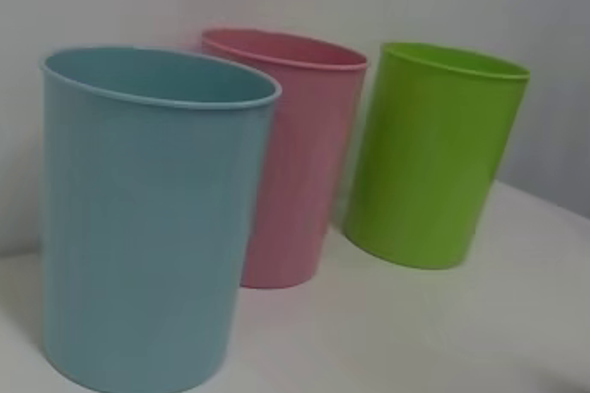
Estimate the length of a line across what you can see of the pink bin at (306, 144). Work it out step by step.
True size ≈ 24.3 cm
Opposite edges: (284, 35), (284, 286)
Size in pixels = 286 - 35 = 251 px
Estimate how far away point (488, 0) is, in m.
0.859
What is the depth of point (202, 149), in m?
0.388
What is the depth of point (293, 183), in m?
0.568
